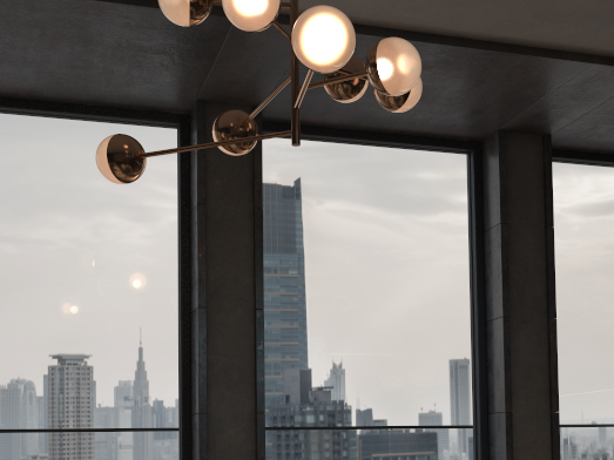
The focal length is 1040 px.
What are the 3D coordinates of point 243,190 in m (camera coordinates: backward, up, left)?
(-6.20, 0.22, 0.36)

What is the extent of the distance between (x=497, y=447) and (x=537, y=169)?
1.82 m

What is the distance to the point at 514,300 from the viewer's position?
257 inches

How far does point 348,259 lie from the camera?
21.5ft

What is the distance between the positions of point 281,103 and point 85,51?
122 centimetres

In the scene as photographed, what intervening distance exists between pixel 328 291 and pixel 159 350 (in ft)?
3.63

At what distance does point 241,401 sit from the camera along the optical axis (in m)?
5.93

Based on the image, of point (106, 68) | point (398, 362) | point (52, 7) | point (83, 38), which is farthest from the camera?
point (398, 362)

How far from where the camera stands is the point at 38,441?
19.2 feet

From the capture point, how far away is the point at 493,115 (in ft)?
21.1

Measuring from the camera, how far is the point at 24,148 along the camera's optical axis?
620cm

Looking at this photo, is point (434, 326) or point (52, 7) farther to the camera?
point (434, 326)

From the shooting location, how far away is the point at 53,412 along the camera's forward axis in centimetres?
591

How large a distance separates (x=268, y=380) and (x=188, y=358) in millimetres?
504

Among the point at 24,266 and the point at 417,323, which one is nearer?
the point at 24,266

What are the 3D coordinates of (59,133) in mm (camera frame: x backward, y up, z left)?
(-6269, 538, 1415)

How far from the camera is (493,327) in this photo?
6559mm

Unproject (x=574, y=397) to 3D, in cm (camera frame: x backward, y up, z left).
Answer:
(-679, -111, -180)

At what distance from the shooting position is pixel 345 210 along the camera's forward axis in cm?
663

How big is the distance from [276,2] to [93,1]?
1.72m

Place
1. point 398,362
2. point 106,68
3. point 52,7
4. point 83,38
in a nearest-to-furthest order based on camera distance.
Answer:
point 52,7
point 83,38
point 106,68
point 398,362

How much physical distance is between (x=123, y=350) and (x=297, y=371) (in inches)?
41.0
